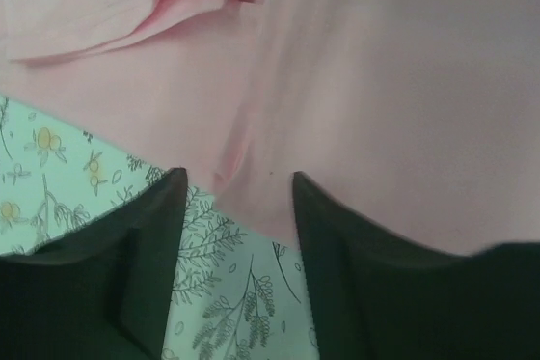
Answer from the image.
Quick one: fingertip distance to the pink cloth at (390, 70), in centimeters?
=> 8.2 cm
